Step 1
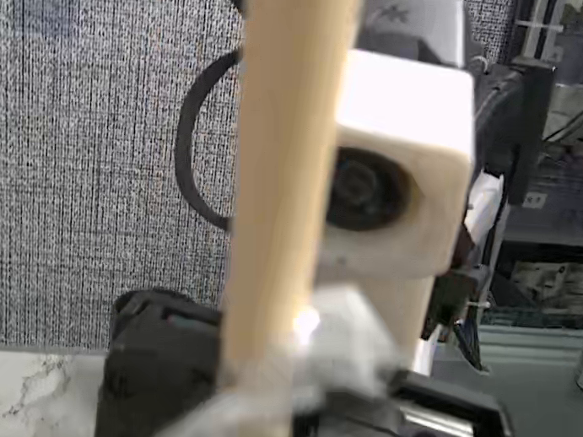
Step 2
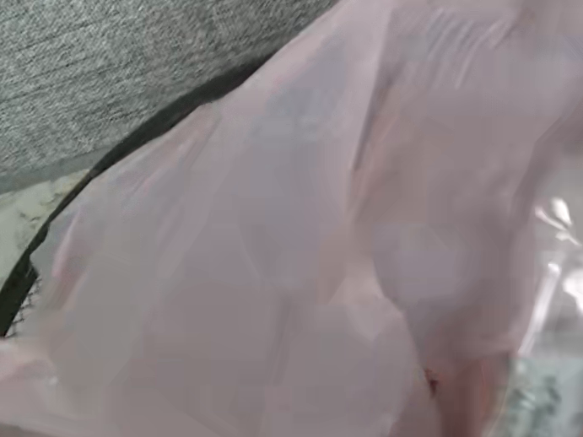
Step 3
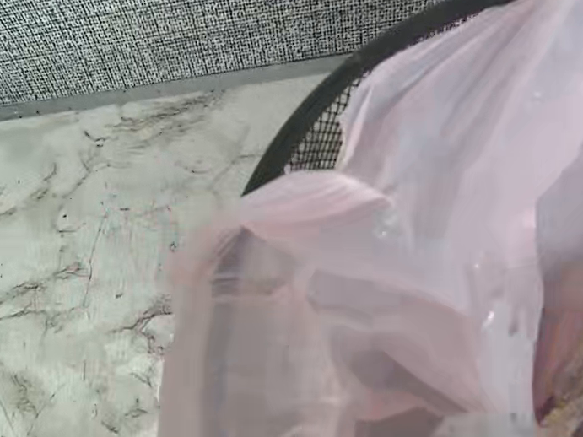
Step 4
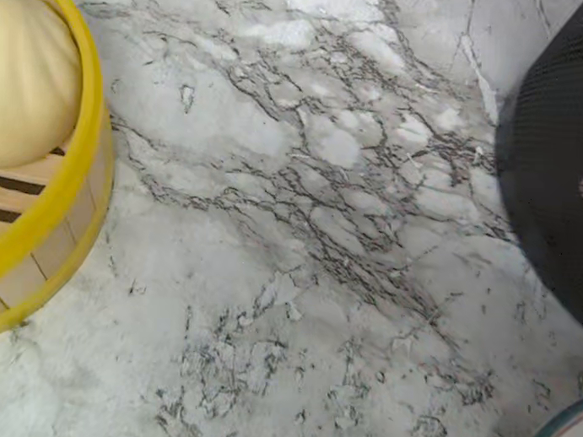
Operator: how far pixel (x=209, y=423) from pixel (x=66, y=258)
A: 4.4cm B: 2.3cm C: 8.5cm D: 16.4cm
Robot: C: 8.5cm
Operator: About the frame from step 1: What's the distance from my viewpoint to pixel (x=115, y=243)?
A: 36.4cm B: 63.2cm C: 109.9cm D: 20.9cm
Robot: B: 63.2cm
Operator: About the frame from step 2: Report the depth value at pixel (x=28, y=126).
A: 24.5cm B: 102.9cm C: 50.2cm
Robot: C: 50.2cm
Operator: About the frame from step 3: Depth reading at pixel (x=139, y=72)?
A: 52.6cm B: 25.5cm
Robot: A: 52.6cm
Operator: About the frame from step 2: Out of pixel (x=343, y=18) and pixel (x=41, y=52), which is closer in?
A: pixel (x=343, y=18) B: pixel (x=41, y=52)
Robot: A: pixel (x=343, y=18)
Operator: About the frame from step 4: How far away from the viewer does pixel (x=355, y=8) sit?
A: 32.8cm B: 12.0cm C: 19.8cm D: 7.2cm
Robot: A: 32.8cm
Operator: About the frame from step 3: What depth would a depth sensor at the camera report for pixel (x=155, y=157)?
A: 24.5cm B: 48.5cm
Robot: B: 48.5cm
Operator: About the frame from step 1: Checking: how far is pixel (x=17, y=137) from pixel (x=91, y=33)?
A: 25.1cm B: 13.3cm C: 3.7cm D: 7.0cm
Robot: B: 13.3cm
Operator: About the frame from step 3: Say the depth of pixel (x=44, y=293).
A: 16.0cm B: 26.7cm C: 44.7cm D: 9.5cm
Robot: C: 44.7cm
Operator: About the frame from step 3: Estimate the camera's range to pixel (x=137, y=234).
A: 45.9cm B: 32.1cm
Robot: A: 45.9cm
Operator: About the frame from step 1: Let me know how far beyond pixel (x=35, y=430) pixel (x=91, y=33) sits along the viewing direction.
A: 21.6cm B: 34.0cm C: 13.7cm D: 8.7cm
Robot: D: 8.7cm
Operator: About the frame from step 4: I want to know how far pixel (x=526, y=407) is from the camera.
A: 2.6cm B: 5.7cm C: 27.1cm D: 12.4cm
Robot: C: 27.1cm
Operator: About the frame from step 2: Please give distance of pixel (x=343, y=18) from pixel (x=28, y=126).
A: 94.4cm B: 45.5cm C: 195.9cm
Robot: B: 45.5cm
